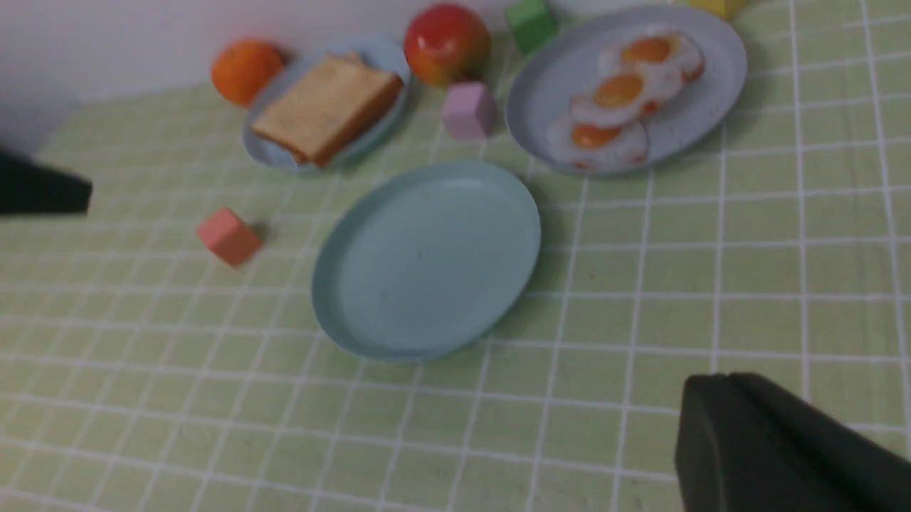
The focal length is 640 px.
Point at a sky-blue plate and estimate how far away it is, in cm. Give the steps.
Location: (428, 257)
Endpoints: (317, 317), (536, 208)
Span in pixels = √((536 - 317)² + (317 - 208)²) = 245 px
Actual span ≈ 18.4 cm
Depth = focal length × actual span / span in pixels = 640 × 18.4 / 245 = 48.1 cm
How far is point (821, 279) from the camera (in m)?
0.385
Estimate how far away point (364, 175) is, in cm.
58.7
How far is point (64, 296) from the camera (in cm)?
64.5
